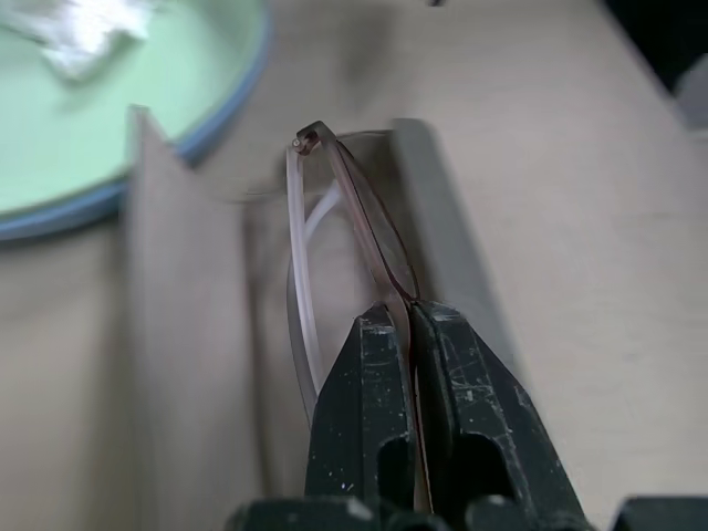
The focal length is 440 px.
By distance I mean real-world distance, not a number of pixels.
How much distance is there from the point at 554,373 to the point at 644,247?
2.46 inches

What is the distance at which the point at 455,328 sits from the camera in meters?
0.082

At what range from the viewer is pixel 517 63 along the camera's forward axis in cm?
20.0

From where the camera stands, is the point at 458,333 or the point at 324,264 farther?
the point at 324,264

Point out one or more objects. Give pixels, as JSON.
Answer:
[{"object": "glasses", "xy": [370, 239]}]

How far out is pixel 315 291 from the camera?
15.2 centimetres

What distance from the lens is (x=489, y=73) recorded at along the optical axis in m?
0.197

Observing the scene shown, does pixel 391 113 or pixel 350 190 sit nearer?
pixel 350 190

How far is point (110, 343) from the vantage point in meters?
0.142

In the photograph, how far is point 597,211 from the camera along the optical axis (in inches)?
6.56

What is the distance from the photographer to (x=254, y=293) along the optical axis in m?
0.149

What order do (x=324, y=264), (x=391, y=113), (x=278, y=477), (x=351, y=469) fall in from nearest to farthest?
(x=351, y=469) → (x=278, y=477) → (x=324, y=264) → (x=391, y=113)

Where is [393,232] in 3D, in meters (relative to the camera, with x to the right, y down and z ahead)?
(0.012, -0.011, 0.139)

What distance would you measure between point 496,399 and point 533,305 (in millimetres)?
93

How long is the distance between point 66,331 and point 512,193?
0.167 metres

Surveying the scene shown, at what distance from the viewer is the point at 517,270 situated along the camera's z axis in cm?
15.7

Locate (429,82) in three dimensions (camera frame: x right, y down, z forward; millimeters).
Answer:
(33, -83, 194)

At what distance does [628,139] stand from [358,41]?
127 mm
